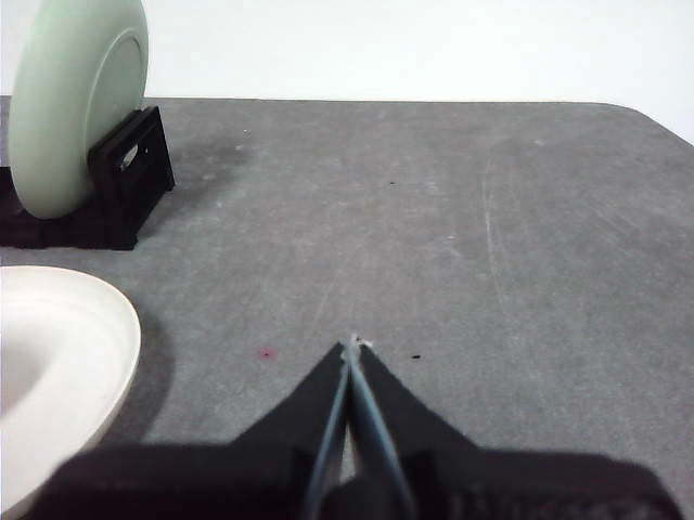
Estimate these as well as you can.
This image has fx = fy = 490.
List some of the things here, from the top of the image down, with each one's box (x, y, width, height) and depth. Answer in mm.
1. white plate: [8, 0, 141, 219], 308 mm
2. white plate: [0, 266, 140, 254], 291 mm

